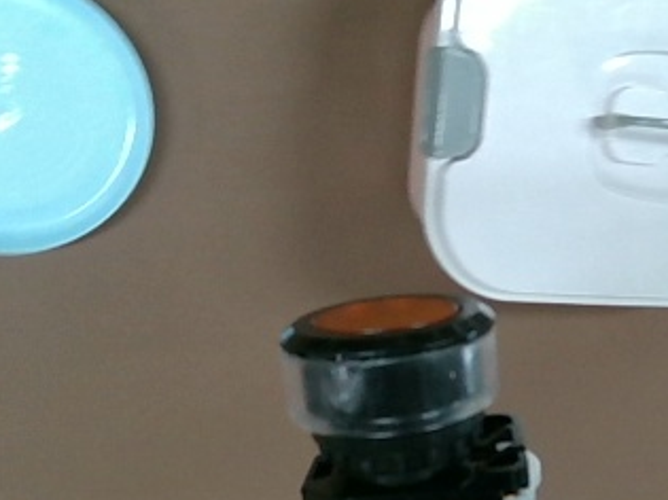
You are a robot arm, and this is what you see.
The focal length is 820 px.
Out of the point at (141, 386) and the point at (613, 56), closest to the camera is the point at (613, 56).
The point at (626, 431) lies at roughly 28 inches from the camera.
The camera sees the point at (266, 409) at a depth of 26 inches.
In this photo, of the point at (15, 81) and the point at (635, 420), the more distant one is the point at (635, 420).
